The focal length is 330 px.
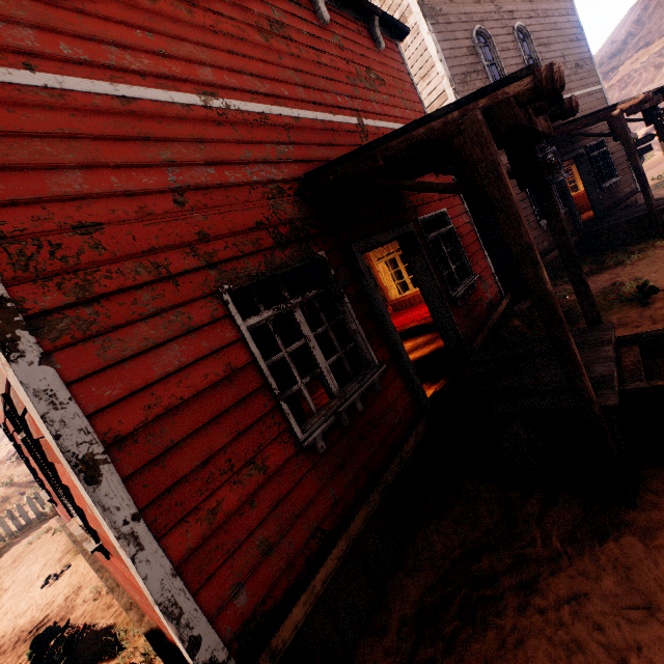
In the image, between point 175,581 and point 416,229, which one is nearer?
point 175,581

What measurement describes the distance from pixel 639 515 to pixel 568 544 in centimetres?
65

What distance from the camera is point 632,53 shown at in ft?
148

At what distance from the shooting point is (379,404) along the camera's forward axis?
3750 millimetres

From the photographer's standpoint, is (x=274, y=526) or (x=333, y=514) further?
(x=333, y=514)

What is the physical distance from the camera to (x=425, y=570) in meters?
3.28

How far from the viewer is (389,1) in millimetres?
8477

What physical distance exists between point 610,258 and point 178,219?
35.1 ft

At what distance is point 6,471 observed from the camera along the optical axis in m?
17.2

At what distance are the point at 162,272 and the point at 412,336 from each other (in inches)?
264

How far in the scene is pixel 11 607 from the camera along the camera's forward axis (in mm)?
6648

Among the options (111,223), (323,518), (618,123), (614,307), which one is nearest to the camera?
(111,223)

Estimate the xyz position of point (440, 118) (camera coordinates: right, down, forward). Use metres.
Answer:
(0.90, -1.78, 2.77)

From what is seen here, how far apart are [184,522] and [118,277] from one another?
1.66 metres

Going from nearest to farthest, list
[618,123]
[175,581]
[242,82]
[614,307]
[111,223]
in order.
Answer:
[175,581], [111,223], [242,82], [614,307], [618,123]

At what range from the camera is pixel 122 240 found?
2.29 metres

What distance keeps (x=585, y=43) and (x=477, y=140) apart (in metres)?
14.7

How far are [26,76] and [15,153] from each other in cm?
58

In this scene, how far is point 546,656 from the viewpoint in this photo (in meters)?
2.28

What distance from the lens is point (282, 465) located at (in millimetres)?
2727

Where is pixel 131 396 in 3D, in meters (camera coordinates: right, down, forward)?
(-1.28, 0.41, 2.11)

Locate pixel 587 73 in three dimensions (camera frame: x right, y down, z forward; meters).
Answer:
(8.85, -8.95, 11.48)

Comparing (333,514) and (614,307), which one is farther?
(614,307)
